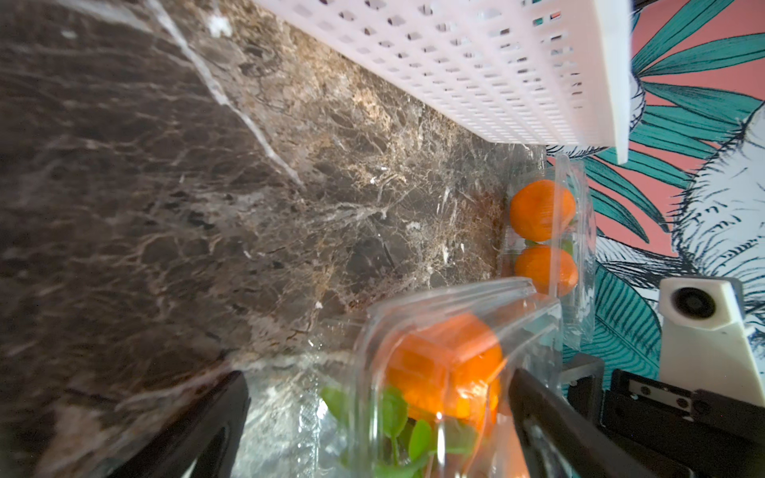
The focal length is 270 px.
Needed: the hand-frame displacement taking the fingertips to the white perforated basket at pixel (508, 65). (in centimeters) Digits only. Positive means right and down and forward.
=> (5.5, -9.6, 6.7)
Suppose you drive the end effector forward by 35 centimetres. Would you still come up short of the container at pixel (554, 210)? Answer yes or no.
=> No.
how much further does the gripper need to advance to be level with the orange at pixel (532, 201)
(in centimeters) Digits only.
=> 20.8
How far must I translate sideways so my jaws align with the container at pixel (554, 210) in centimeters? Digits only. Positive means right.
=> 18.1
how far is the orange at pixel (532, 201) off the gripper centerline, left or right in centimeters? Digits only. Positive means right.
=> 16.9
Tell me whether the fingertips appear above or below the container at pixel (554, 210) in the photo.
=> Below.
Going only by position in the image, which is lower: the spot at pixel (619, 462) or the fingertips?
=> The spot at pixel (619, 462).
